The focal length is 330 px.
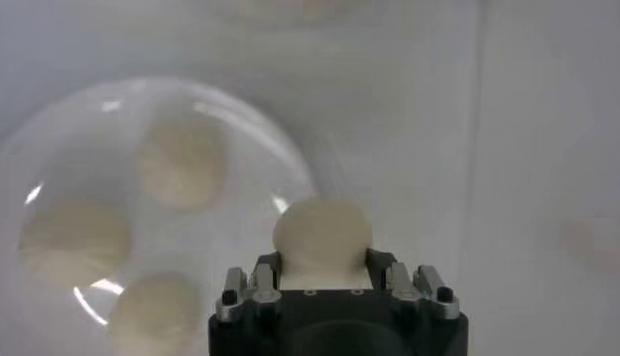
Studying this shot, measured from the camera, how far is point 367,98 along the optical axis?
0.406 m

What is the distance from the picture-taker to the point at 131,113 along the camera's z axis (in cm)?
31.4

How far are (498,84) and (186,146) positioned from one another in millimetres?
427

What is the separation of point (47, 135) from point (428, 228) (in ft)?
1.408

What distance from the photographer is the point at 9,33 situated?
0.976 feet

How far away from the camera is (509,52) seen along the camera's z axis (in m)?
0.470

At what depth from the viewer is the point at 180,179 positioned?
1.101ft

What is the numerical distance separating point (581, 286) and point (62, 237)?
709mm

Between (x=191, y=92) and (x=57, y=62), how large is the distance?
12.5 cm

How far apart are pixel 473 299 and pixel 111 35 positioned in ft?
1.775

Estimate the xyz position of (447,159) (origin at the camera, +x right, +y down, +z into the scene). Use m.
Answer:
(0.187, -0.025, 0.441)

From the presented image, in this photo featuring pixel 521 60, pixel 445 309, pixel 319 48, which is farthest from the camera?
pixel 521 60

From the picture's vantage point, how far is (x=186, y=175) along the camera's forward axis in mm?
337

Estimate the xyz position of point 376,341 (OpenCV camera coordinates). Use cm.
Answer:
(2.6, 6.5, 12.8)

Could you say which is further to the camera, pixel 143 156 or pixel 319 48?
pixel 319 48

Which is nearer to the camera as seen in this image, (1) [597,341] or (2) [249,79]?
(2) [249,79]

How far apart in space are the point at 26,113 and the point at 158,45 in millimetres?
135

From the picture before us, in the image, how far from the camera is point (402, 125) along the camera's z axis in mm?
420

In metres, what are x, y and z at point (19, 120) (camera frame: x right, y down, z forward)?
(-0.266, -0.053, 0.298)

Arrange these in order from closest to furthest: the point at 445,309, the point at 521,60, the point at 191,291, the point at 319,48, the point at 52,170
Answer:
the point at 445,309 → the point at 52,170 → the point at 191,291 → the point at 319,48 → the point at 521,60

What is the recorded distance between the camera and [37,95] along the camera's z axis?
30.2 centimetres

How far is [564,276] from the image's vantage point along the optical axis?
0.504 metres

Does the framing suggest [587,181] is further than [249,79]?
Yes
